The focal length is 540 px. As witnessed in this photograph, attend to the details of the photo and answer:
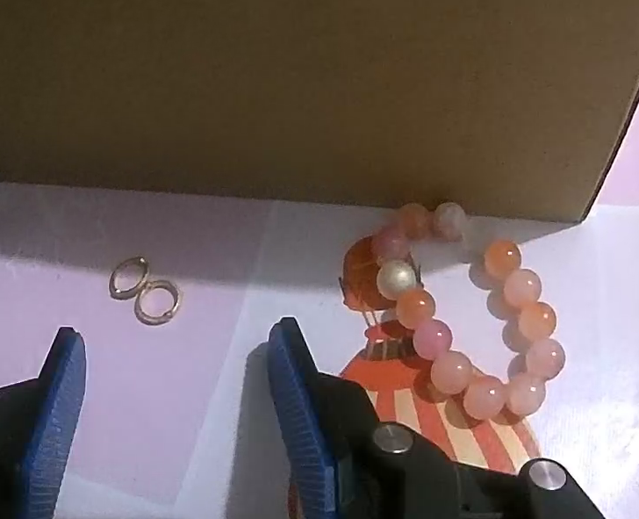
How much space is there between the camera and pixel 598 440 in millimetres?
113

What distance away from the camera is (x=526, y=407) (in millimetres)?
119

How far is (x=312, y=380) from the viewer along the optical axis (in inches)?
3.97

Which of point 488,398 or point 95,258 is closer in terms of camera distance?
point 488,398

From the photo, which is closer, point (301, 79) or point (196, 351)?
point (301, 79)

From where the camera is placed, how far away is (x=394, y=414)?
0.400 ft

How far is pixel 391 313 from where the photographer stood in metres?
0.136

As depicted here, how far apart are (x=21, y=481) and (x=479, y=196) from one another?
4.86 inches

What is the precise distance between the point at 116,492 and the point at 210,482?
0.92 inches

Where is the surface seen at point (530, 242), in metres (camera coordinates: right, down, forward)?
(0.059, -0.003, 0.142)

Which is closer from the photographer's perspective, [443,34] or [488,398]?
[443,34]

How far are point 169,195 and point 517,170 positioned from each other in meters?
0.102

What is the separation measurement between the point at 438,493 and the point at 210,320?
82 mm

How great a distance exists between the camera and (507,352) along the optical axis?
12.7 centimetres

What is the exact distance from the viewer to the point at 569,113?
0.110m

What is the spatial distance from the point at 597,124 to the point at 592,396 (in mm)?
62

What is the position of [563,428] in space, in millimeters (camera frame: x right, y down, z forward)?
(60, 40, 116)

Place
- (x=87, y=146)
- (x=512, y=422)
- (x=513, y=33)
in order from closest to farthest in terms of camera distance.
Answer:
(x=513, y=33)
(x=512, y=422)
(x=87, y=146)

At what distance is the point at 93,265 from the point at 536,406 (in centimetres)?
12.8

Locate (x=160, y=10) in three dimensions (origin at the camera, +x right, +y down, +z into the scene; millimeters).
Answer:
(-31, -51, 98)

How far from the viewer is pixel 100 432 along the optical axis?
123mm

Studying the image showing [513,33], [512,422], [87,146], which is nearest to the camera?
[513,33]

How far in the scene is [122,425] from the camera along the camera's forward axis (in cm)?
12.4
